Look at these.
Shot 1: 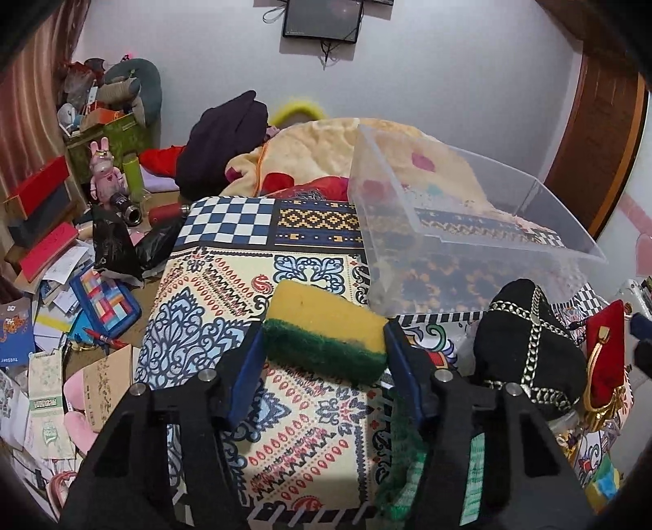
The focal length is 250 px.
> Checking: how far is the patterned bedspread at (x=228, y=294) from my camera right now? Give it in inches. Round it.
6 inches
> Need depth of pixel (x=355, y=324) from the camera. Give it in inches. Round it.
5 inches
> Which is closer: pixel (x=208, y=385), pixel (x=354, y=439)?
pixel (x=208, y=385)
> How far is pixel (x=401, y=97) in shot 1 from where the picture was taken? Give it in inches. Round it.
49 inches
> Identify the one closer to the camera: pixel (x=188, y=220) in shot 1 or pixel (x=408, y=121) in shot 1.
pixel (x=188, y=220) in shot 1
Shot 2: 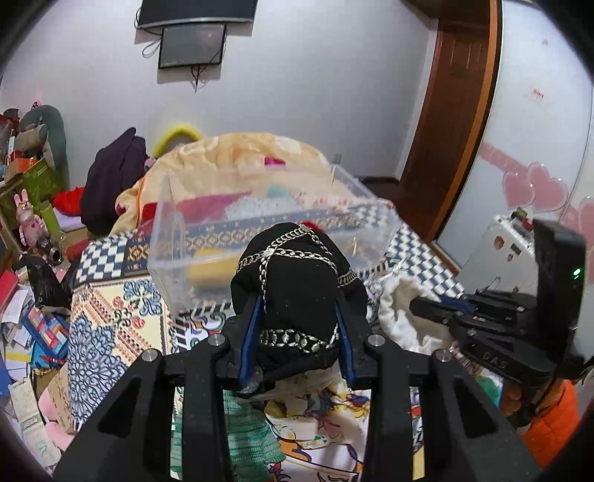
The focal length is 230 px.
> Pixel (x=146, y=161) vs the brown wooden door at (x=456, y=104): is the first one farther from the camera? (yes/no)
no
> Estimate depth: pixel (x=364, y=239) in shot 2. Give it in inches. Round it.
9 inches
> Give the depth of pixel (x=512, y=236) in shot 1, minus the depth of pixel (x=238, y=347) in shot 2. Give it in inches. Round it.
7 inches
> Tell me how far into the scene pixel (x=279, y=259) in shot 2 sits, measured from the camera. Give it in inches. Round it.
4 inches
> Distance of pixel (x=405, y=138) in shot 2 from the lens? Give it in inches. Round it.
82 inches
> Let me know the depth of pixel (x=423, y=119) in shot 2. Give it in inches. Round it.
72 inches
